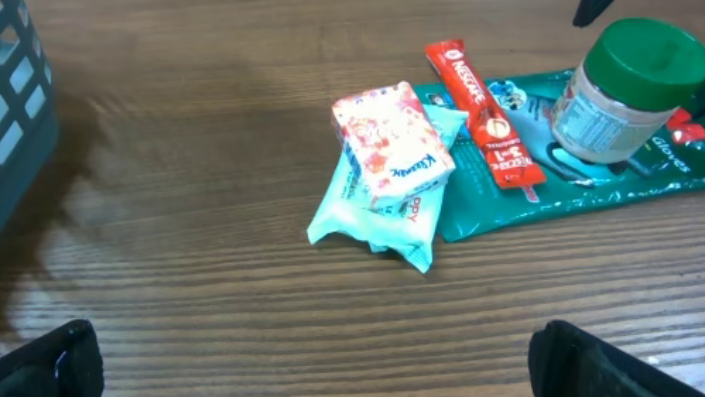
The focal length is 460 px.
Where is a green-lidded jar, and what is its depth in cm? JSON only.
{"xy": [643, 69], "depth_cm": 27.7}
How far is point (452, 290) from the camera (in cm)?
29.1
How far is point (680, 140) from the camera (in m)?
0.356
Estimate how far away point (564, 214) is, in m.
0.322
